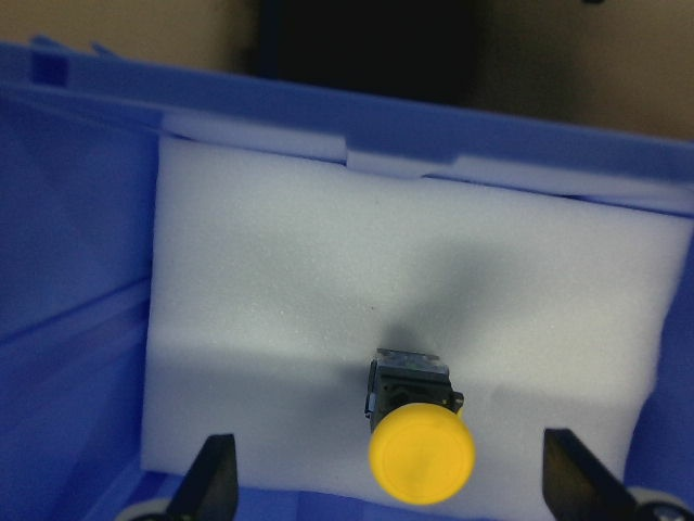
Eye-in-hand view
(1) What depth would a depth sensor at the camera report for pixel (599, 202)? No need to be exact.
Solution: 10 in
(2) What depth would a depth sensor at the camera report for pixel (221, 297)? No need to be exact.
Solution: 10 in
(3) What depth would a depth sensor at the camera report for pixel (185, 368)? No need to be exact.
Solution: 10 in
